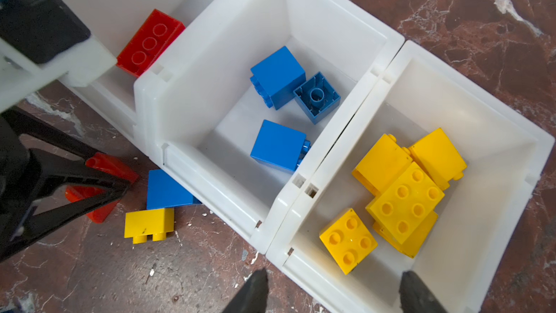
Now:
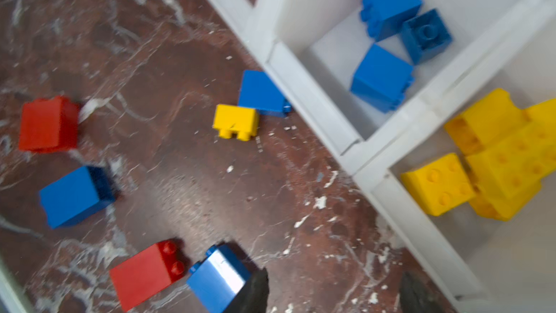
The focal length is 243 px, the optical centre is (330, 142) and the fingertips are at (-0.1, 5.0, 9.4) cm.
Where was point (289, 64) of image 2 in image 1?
[184, 162]
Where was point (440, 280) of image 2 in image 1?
out of view
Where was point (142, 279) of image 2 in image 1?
out of view
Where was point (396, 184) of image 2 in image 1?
[302, 254]
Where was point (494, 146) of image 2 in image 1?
[382, 195]
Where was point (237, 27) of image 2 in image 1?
[129, 135]
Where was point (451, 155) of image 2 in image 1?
[348, 211]
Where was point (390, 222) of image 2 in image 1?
[308, 291]
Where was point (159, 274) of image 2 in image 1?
out of view
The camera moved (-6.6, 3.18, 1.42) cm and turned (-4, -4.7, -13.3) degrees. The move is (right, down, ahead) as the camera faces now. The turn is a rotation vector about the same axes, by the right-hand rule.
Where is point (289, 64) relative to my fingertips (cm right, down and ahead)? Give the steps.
In image 1: (184, 162)
Lens distortion: small
With the camera's turn undone = (184, 162) rotated by (4, 4.7, 13.3) degrees = (211, 114)
Parallax in x = 211 - 289 = -78 px
Pixels from centre = 211 - 330 = -119 px
Depth = (focal length · move right - pixels from centre · move ahead) / parallax = (243 · (-6.6) - (-119) · 1.42) / (-78) = (-1603.8 - (-168.98)) / (-78) = -1434.82 / (-78) = 18.4 cm
Right of the camera ≈ -3.1 cm
Down from the camera ≈ -5.5 cm
From the fingertips = (right, down, depth) - fingertips = (-3.1, -5.5, 18.4) - (-0.1, 5.0, 9.4) = (-3.0, -10.5, 9.0) cm
Would the fingertips close on that exact spot? no
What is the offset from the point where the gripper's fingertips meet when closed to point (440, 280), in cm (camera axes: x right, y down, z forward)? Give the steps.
In image 1: out of view, so can't triangulate
Estimated depth ≈ 16.6 cm
Right of the camera ≈ 7.5 cm
Down from the camera ≈ 8.9 cm
From the fingertips = (right, down, depth) - fingertips = (7.5, 8.9, 16.6) - (-0.1, 5.0, 9.4) = (7.6, 3.9, 7.2) cm
Would the fingertips close on that exact spot? no
